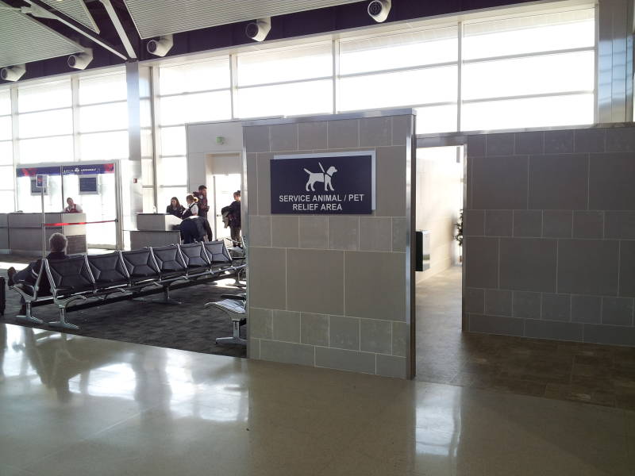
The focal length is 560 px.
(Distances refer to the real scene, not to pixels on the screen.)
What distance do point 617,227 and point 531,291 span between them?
3.78 feet

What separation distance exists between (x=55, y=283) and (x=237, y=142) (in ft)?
30.1

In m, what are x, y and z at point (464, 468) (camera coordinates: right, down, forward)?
(0.86, 1.34, 3.23)

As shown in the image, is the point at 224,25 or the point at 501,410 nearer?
the point at 501,410

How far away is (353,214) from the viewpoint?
197 inches

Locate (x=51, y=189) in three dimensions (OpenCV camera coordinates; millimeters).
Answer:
(-9150, -1677, 19094)

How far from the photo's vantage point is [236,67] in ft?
52.4

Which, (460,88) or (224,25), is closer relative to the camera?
(460,88)

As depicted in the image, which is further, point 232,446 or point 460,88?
point 460,88

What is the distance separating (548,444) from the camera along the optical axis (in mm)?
3523

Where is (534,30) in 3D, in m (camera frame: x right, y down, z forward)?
(4.73, -4.52, 12.10)

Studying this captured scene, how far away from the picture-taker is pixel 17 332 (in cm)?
677

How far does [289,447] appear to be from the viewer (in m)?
3.54

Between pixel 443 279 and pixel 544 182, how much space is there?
5245 mm

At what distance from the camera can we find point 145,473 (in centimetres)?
321

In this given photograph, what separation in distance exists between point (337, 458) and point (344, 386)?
132cm

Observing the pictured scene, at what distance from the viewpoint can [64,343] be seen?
6246 mm

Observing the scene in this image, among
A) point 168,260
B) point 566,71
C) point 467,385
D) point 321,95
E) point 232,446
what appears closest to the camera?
point 232,446

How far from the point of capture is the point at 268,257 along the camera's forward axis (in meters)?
5.45

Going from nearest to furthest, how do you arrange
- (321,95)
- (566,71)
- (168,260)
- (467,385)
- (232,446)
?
1. (232,446)
2. (467,385)
3. (168,260)
4. (566,71)
5. (321,95)

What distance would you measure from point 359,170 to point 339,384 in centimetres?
188

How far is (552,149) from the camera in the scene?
20.6ft

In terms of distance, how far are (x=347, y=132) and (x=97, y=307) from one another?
5.49 meters
